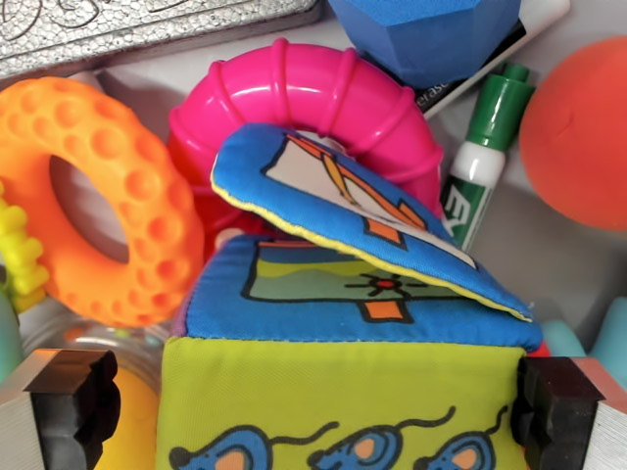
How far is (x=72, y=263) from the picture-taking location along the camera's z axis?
0.594 ft

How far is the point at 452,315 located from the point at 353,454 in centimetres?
3.4

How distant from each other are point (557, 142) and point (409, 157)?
0.142 feet

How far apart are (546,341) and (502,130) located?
79 mm

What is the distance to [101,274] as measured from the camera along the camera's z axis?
0.18m

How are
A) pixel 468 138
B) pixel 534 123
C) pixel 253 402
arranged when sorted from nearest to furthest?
pixel 253 402, pixel 534 123, pixel 468 138

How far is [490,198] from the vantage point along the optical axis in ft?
0.59

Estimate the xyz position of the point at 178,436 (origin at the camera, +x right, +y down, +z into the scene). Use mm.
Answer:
(-25, 36, 89)

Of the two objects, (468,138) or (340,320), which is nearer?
(340,320)

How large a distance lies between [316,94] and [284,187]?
5.1 centimetres

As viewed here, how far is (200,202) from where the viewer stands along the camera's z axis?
0.16 m

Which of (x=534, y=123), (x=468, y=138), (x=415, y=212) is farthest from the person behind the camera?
(x=468, y=138)

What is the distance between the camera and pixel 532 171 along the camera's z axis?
15.9cm

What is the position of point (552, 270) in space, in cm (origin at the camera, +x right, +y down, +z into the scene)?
(9.3, 1.4, 20.0)

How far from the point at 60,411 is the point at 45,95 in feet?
0.31

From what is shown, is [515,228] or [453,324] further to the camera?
[515,228]

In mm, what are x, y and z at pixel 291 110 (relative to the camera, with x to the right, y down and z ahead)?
(-9, -37, 146)

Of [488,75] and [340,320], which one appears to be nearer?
[340,320]

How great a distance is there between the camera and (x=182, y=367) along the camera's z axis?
0.280ft

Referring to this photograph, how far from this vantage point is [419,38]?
5.02 inches

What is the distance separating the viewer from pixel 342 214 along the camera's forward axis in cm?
10.3

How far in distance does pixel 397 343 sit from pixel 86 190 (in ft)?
0.49

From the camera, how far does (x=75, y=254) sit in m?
0.18
